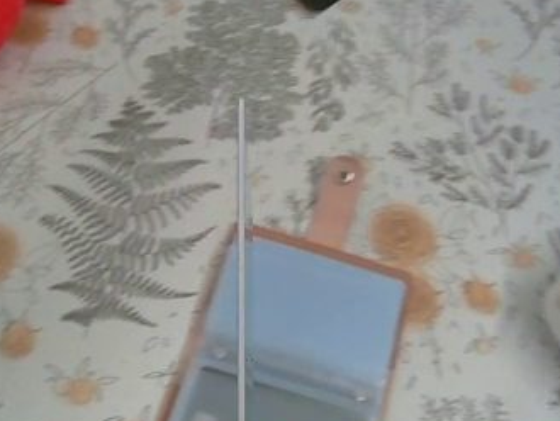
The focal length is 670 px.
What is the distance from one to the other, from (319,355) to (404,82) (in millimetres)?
214

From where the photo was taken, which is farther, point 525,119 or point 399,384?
point 525,119

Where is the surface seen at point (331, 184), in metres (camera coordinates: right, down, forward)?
(0.030, -0.015, 0.402)

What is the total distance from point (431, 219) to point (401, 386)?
0.106 metres

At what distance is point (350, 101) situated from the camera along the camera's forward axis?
44.7 cm

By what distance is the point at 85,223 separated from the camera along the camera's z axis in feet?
1.227

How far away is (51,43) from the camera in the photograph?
446mm

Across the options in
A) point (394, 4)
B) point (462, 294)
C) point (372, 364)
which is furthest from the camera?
point (394, 4)

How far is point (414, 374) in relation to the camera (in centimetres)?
35.0

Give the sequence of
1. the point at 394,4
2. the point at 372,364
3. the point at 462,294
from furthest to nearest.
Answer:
the point at 394,4 > the point at 462,294 > the point at 372,364

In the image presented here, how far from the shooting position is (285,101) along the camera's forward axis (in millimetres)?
441

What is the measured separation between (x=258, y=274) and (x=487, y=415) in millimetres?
136

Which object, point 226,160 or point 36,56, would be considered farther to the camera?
point 36,56

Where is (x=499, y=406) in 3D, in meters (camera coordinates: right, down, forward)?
(0.111, 0.100, 0.345)

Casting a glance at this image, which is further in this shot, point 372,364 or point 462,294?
point 462,294

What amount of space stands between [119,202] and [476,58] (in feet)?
0.888

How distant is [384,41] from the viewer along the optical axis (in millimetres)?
483

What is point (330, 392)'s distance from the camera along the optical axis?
32.6 centimetres

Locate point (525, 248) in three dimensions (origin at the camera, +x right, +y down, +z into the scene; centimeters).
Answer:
(14.2, 2.2, 40.0)

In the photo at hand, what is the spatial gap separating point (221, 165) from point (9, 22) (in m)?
0.167

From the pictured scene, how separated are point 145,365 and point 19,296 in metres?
0.079

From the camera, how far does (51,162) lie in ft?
1.292

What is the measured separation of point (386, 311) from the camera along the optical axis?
355 mm
